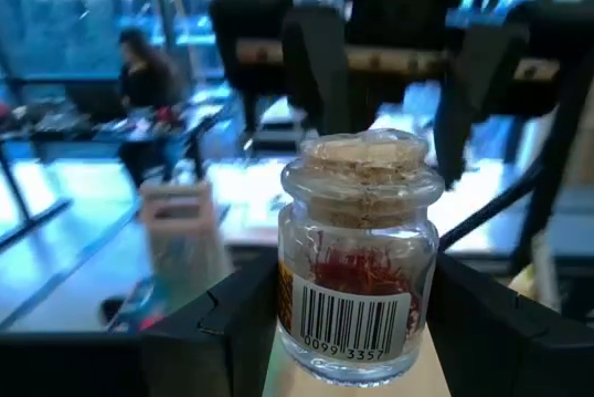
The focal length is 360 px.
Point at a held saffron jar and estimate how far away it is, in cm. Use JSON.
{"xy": [359, 256], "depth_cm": 7.7}
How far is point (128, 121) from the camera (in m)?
2.167
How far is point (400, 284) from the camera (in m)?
0.080
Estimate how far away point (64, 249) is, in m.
2.458
